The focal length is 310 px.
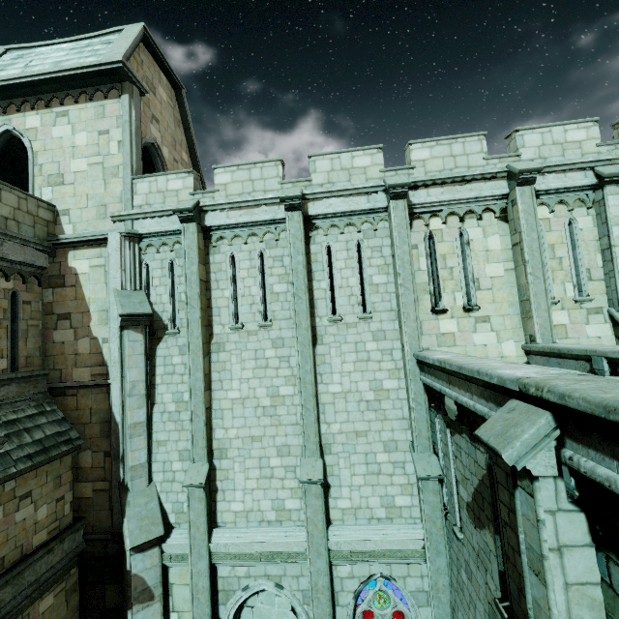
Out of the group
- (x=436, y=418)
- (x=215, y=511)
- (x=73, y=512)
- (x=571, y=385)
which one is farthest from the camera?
(x=73, y=512)

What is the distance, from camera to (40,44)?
40.2ft

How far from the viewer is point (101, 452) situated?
10.0 m

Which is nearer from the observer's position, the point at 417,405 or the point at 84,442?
the point at 417,405

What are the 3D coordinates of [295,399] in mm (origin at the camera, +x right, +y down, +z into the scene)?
(-435, 2803, 9594)

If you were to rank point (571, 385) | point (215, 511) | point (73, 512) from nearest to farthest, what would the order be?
point (571, 385) → point (215, 511) → point (73, 512)

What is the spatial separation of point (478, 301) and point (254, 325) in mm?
7020

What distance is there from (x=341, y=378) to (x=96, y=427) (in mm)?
8146

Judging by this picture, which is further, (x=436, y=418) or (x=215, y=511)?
(x=215, y=511)

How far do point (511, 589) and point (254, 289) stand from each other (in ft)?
29.2

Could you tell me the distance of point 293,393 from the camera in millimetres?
9641

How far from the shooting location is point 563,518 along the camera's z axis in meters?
3.31

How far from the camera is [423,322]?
960 centimetres

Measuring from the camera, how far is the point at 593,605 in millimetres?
3201

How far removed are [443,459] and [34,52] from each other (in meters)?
20.3

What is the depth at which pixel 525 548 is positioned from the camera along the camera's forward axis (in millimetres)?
3721

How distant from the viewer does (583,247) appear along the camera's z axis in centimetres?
934

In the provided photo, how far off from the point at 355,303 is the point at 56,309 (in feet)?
33.1

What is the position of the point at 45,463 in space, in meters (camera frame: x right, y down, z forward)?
(-7.34, 4.30, 8.62)

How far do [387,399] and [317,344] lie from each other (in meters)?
2.68

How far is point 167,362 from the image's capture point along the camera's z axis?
10172mm

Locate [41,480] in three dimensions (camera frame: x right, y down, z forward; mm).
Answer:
(-7432, 4727, 8570)

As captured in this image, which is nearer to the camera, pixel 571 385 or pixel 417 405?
pixel 571 385
